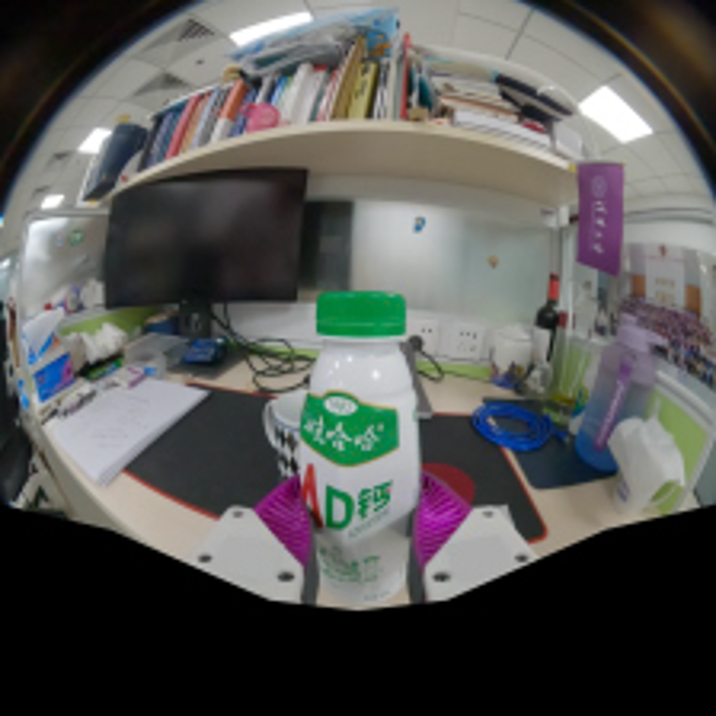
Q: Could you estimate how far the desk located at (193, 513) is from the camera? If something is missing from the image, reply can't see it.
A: 21.4 centimetres.
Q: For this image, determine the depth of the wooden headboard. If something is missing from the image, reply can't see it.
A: can't see it
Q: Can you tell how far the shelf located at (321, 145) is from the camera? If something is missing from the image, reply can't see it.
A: 41.3 centimetres.
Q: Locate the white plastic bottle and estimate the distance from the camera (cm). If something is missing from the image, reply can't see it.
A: (359, 449), 9.4 centimetres
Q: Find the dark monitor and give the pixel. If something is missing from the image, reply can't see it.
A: (209, 241)
